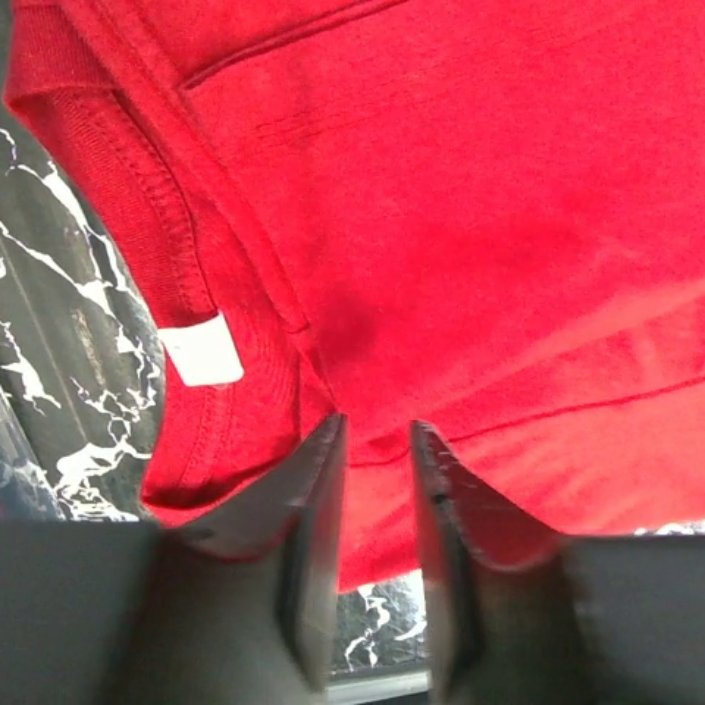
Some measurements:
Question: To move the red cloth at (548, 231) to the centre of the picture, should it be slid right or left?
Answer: left

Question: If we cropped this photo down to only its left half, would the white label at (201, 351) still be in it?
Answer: yes

